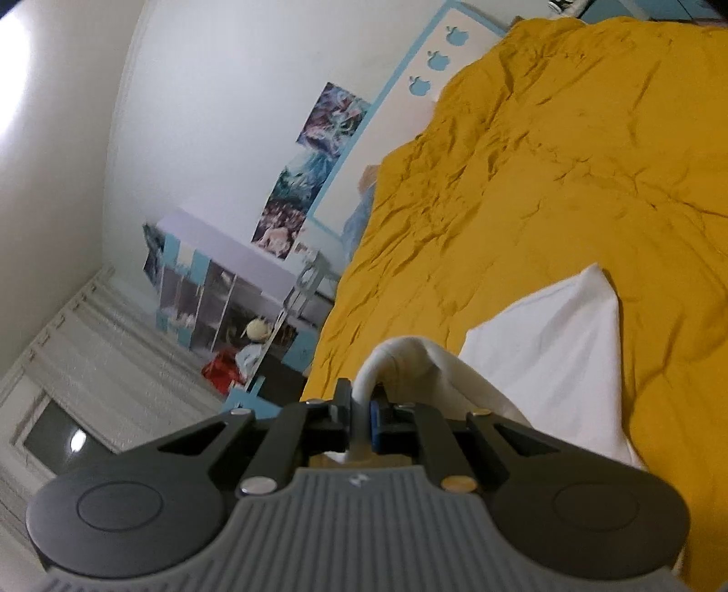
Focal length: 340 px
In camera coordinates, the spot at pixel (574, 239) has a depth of 0.33 m.
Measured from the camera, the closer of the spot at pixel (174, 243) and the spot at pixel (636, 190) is the spot at pixel (636, 190).
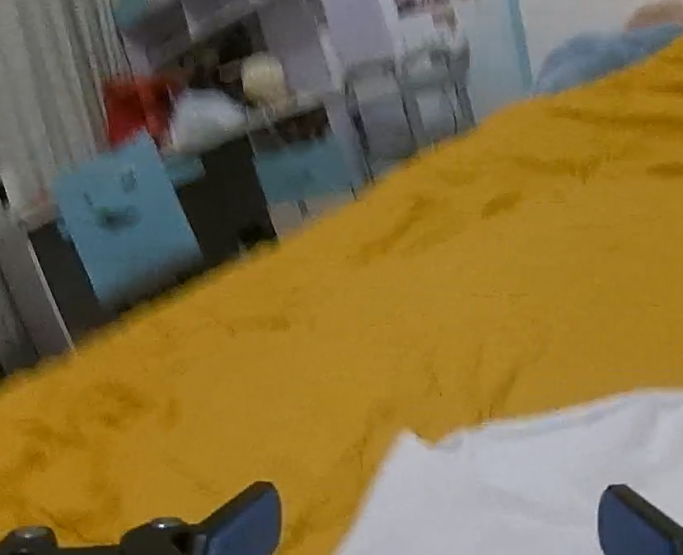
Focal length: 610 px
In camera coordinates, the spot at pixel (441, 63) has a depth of 1.77 m.
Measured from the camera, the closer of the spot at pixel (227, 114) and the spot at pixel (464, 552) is the spot at pixel (464, 552).
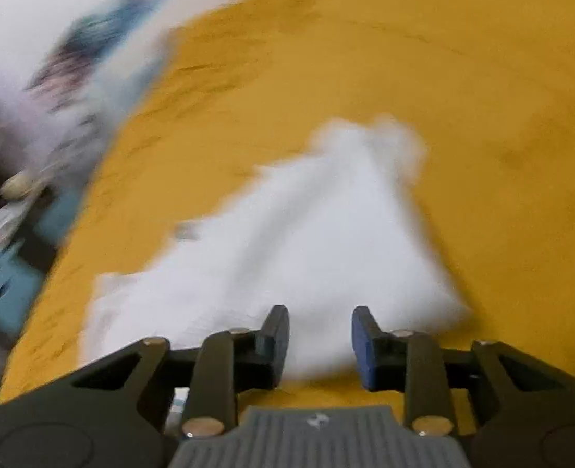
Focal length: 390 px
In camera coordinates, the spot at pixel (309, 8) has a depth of 1.16 m.
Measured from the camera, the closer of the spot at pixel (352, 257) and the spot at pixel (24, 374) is the spot at pixel (352, 257).
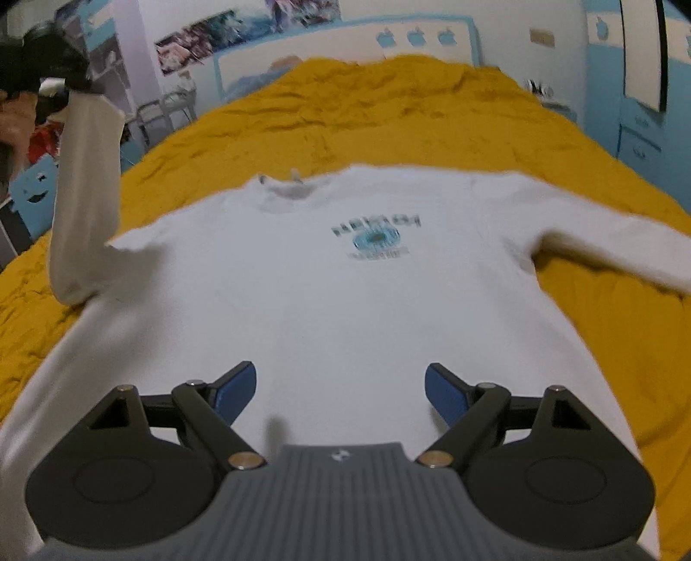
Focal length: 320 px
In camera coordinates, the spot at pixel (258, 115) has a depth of 1.13 m.
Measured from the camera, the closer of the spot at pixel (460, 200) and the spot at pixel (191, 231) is the spot at pixel (460, 200).
